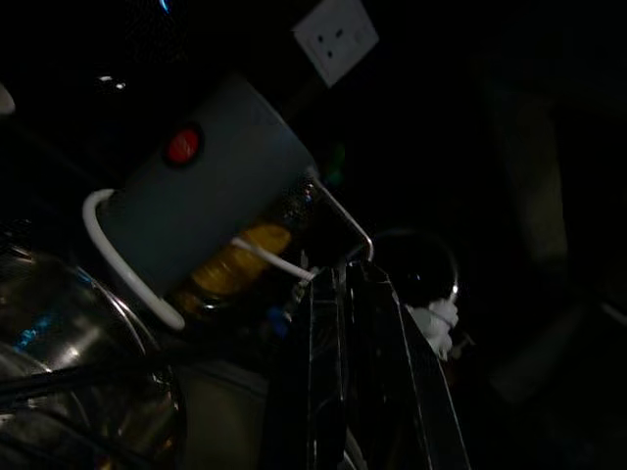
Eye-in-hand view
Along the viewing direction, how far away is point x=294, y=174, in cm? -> approximately 42.6 centimetres
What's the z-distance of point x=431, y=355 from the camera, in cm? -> approximately 7.5 centimetres
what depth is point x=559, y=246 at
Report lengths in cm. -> approximately 82.6 centimetres
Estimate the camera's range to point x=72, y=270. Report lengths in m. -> approximately 0.253 metres
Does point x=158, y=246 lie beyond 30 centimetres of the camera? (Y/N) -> Y
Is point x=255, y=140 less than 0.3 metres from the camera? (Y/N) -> N
